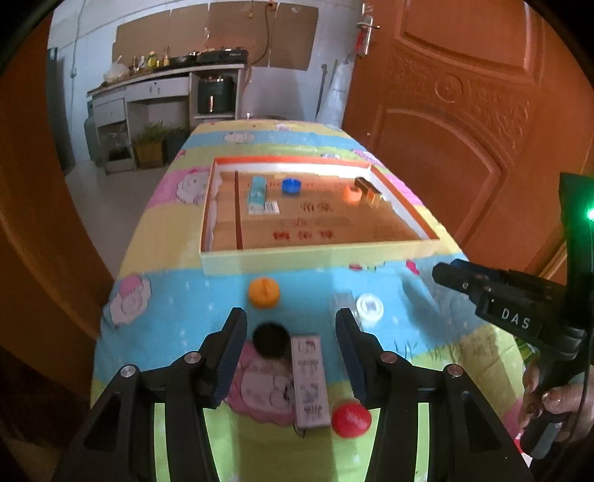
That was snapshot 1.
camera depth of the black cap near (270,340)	17.5 cm
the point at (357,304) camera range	20.7 cm
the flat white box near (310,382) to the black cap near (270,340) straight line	4.7 cm
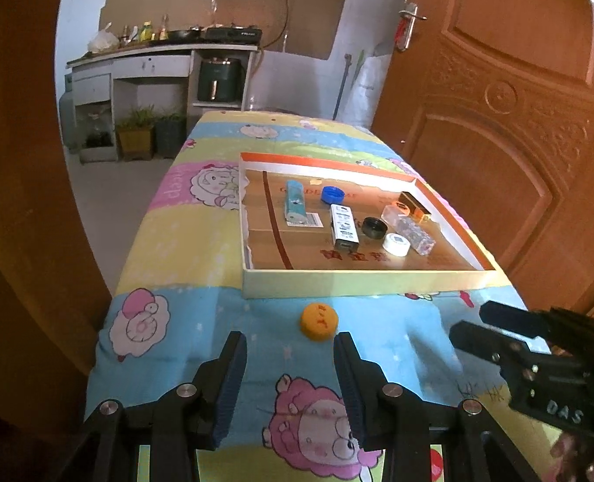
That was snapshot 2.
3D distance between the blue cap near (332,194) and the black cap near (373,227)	7.5 cm
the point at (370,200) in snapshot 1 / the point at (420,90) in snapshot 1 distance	48.6 cm
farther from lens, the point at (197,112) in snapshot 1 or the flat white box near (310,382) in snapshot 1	the point at (197,112) in snapshot 1
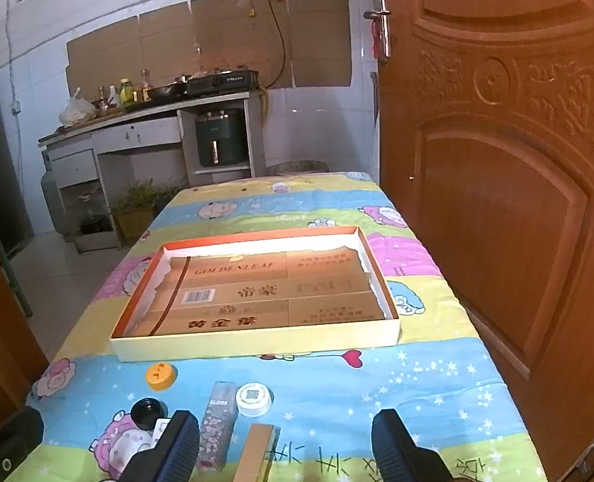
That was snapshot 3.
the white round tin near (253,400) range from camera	28.0 cm
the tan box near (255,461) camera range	22.1 cm
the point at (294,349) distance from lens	34.2 cm
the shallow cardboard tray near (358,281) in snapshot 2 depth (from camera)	21.9 cm
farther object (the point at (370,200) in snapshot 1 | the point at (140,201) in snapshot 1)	the point at (140,201) in snapshot 1
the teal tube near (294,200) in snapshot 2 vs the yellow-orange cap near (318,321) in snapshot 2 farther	the teal tube
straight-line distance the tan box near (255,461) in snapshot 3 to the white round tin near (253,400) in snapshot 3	6.4 cm
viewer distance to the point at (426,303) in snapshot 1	23.1 cm
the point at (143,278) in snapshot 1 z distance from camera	20.5 cm
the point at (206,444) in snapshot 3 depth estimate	23.4 cm
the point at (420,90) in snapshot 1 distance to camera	47.5 cm
